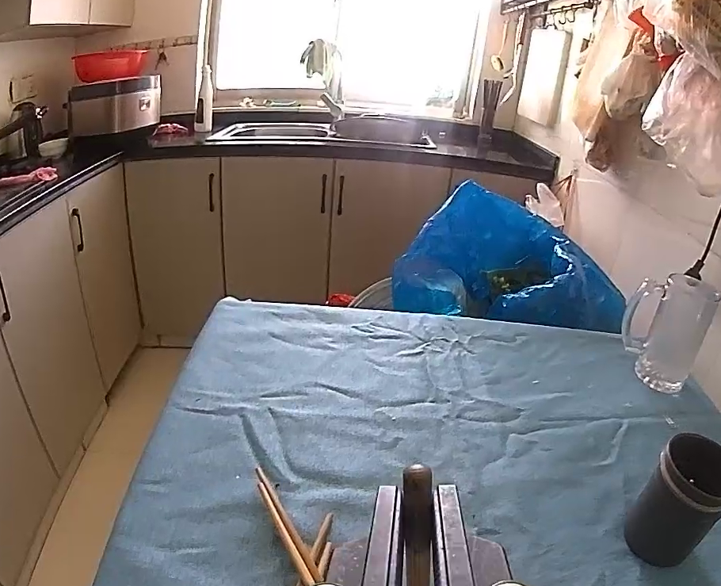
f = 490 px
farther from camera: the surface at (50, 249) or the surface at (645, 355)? The surface at (50, 249), I'd say.
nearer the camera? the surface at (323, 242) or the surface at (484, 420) The surface at (484, 420).
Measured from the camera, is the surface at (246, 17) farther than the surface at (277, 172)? yes
